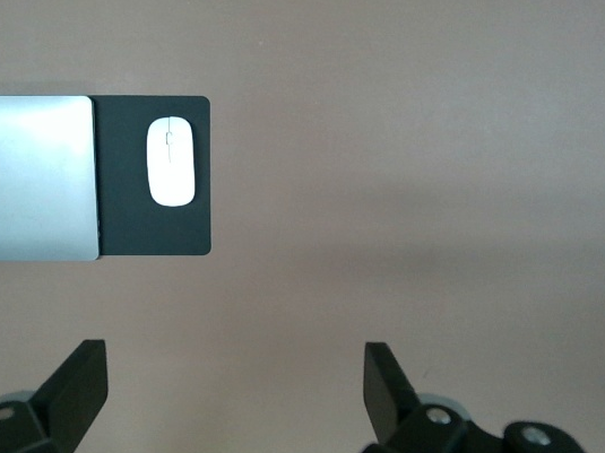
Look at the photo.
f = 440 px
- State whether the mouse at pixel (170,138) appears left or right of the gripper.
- left
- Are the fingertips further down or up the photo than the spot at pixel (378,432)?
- up
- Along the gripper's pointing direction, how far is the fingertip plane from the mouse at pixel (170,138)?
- 40.0 cm
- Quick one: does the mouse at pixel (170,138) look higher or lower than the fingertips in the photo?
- higher
